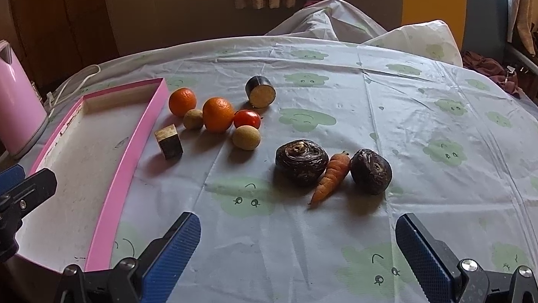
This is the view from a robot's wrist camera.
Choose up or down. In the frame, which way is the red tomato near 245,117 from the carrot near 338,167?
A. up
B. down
A. up
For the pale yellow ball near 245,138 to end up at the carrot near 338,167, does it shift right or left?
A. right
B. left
A. right
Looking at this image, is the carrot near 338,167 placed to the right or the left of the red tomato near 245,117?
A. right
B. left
A. right
